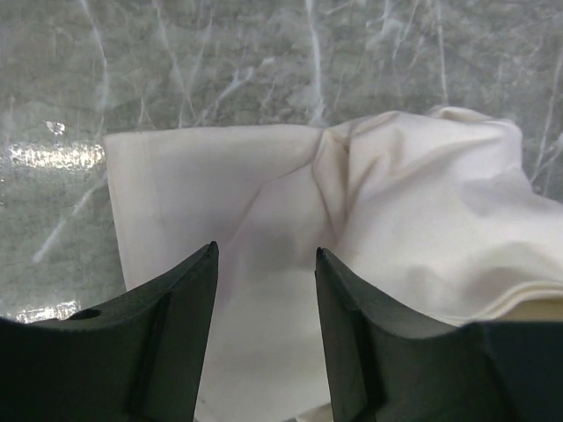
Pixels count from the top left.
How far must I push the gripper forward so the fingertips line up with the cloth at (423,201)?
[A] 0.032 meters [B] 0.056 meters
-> [A]
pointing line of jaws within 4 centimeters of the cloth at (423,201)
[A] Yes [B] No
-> [B]
